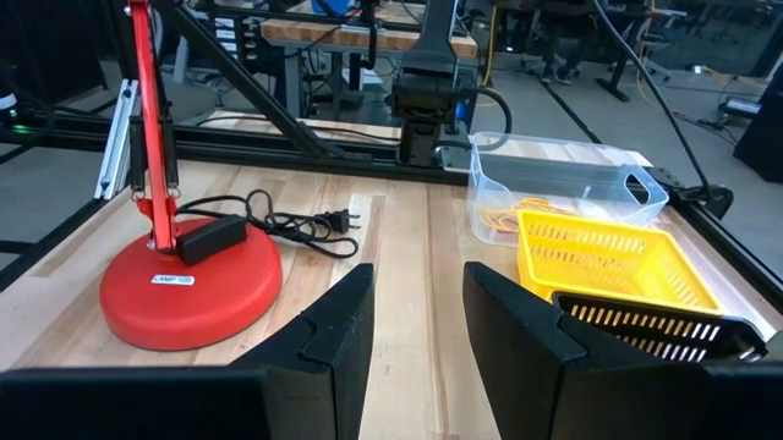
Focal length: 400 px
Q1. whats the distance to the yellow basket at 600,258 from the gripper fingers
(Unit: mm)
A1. 369 millimeters

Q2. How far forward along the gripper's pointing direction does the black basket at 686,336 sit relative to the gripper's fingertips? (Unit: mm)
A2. 168 millimeters

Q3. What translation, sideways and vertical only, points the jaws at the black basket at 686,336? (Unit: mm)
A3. right by 230 millimeters, down by 148 millimeters

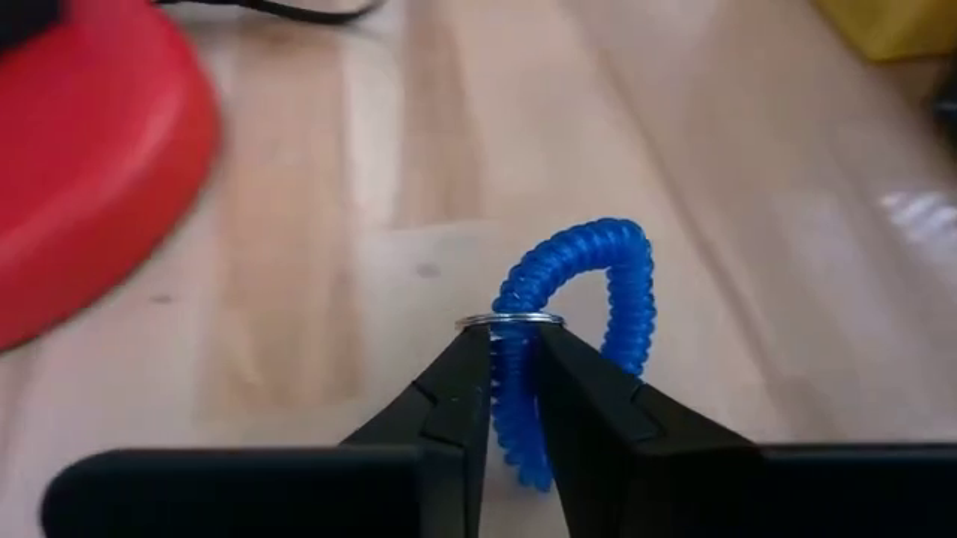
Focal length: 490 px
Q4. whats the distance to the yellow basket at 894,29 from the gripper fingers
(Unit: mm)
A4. 173 millimeters

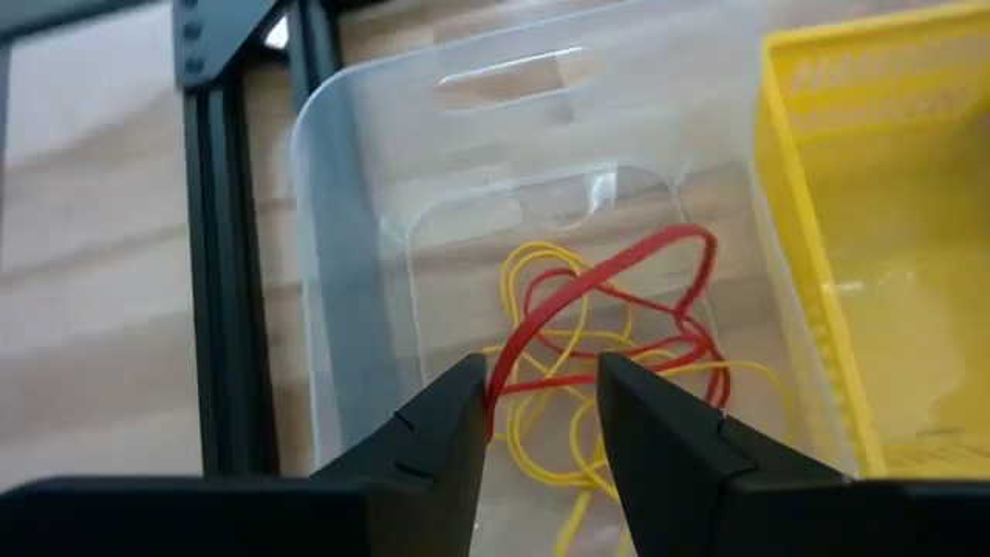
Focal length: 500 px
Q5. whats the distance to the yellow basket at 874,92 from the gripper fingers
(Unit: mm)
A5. 176 millimeters

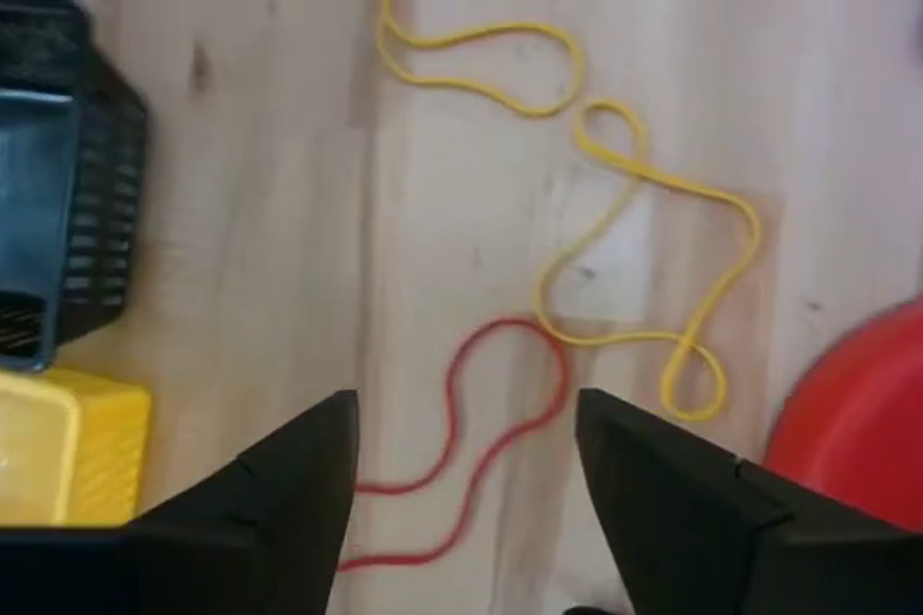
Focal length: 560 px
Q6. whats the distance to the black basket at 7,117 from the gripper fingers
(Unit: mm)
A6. 228 millimeters

